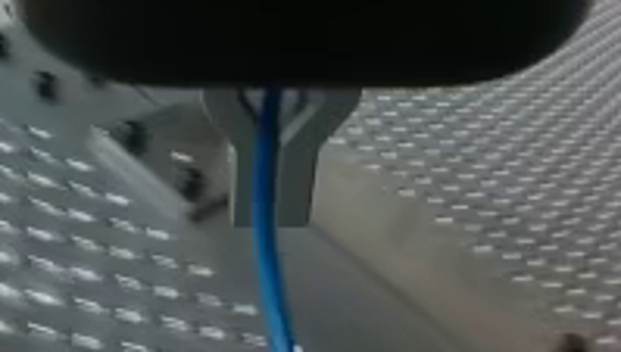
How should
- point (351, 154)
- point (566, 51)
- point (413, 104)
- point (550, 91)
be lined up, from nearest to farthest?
point (351, 154), point (413, 104), point (550, 91), point (566, 51)

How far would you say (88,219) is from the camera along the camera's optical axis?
31.7cm

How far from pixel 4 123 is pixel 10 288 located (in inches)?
3.33

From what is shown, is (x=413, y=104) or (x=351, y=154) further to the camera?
(x=413, y=104)

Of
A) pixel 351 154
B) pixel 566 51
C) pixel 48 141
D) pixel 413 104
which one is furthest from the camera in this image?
pixel 566 51

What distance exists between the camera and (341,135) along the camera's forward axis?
45.0cm

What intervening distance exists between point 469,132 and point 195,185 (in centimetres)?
21.5

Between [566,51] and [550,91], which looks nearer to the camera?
[550,91]

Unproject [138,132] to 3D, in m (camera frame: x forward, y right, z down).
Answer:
(0.356, -0.065, -0.017)

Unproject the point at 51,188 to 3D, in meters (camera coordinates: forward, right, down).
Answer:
(0.320, -0.089, 0.004)

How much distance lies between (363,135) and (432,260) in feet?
0.286

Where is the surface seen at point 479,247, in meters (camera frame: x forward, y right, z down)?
(0.425, 0.073, 0.031)

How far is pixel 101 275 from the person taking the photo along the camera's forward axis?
0.981ft

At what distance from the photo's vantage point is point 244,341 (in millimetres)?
309

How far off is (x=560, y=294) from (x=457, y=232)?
50mm

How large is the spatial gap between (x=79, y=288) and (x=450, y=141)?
260 millimetres

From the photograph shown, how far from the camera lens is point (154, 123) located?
374mm

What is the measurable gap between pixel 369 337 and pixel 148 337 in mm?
87

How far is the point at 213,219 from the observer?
0.350m

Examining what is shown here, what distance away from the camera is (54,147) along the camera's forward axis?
1.112ft

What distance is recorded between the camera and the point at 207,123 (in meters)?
0.394

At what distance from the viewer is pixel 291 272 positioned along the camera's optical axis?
0.347 metres
